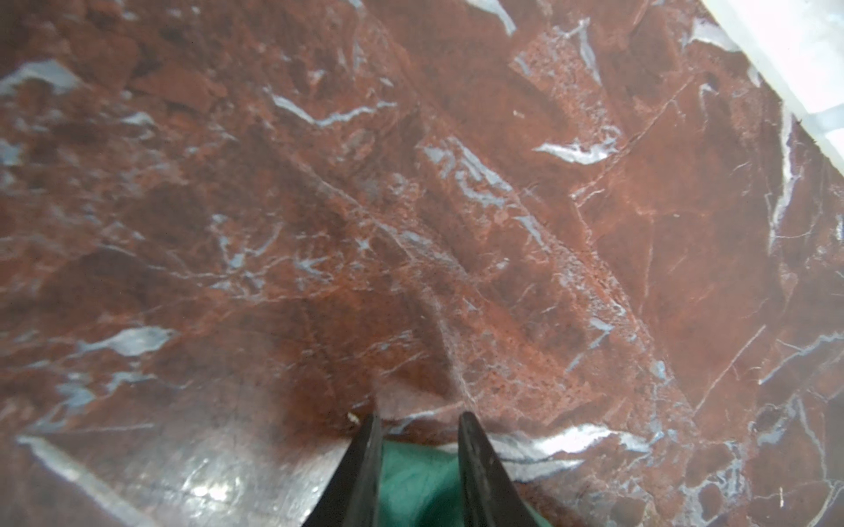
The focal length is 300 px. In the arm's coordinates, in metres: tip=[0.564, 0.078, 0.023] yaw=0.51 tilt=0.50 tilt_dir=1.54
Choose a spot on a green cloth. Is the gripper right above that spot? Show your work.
Green cloth: pixel (420, 471)
Spot straight below the gripper: (411, 419)
Offset right in the picture ≈ 0.002 m
Offset up in the picture ≈ -0.016 m
Picture right, in the arm's axes = (cos(yaw), sin(yaw)) = (cos(0.51), sin(0.51)) = (0.873, 0.488)
Picture up, in the arm's axes = (-sin(yaw), cos(yaw)) = (-0.488, 0.873)
Move = offset right × picture right + offset up × picture up = 0.002 × (0.873, 0.488) + (-0.016) × (-0.488, 0.873) = (0.010, -0.013) m
Target = tip + move = (0.564, 0.078) + (0.010, -0.013) = (0.574, 0.065) m
Length of the move = √(0.010² + (-0.013)²) = 0.016 m
Lined up (within 0.02 m)? 0.016 < 0.02, so yes
